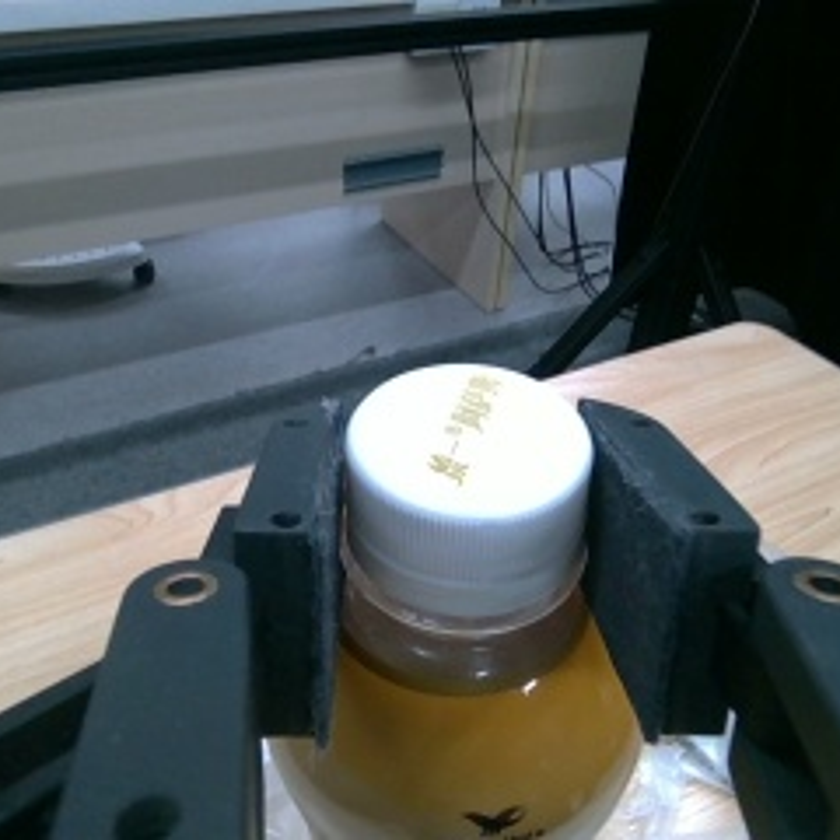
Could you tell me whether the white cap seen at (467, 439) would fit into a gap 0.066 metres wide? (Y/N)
Y.

